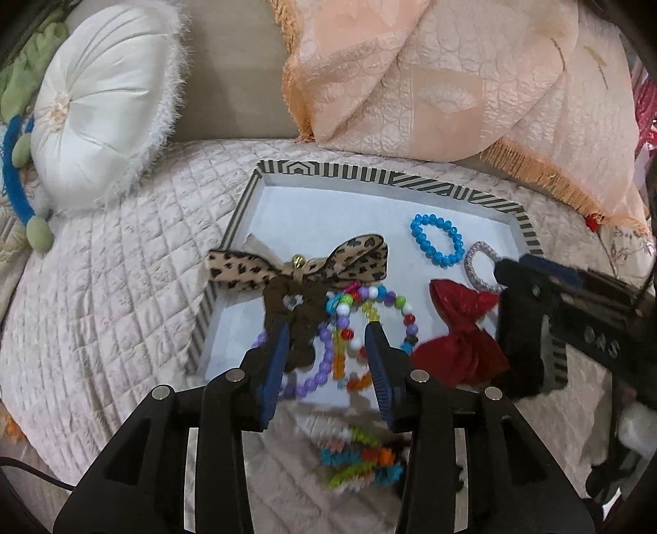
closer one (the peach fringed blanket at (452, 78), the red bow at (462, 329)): The red bow.
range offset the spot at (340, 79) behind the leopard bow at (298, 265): 38 mm.
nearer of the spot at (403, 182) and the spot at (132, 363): The spot at (132, 363).
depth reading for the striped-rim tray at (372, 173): 258 mm.
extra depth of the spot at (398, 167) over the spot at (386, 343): 221 mm.
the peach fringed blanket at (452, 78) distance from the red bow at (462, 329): 304 mm.
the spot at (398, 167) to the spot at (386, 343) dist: 290 mm.
